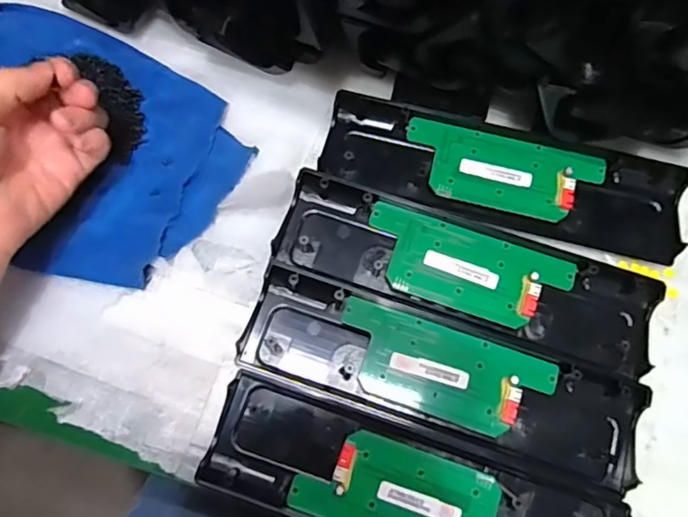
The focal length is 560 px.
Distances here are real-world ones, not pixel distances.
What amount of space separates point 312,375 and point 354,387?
0.03 metres

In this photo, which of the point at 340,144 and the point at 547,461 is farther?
the point at 340,144

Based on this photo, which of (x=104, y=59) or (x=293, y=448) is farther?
(x=104, y=59)

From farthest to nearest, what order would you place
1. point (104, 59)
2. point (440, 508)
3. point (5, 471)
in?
point (5, 471), point (104, 59), point (440, 508)

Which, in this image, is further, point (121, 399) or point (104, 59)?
point (104, 59)

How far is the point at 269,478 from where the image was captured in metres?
0.34

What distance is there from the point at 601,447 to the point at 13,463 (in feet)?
3.53

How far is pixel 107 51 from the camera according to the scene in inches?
16.28

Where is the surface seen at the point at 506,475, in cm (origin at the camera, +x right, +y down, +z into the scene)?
(9.8, 13.1, 34.1)

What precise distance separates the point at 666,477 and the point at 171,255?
34.1cm

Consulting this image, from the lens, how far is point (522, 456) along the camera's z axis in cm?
34.2

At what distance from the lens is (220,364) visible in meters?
0.36

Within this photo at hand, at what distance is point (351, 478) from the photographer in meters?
0.33

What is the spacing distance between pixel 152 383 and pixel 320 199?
16.1 centimetres

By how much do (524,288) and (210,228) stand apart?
212 mm

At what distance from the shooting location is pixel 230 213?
38.8 centimetres

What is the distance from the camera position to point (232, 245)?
0.39 metres

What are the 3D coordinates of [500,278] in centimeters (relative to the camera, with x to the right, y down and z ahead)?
(10.2, 1.3, 37.0)

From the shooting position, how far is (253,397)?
348 mm

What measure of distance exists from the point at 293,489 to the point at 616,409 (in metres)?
0.20

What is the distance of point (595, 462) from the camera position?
343 mm

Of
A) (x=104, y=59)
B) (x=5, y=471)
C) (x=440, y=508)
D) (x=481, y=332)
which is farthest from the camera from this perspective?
(x=5, y=471)

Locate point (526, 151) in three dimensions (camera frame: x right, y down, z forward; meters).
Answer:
(0.128, -0.075, 0.396)
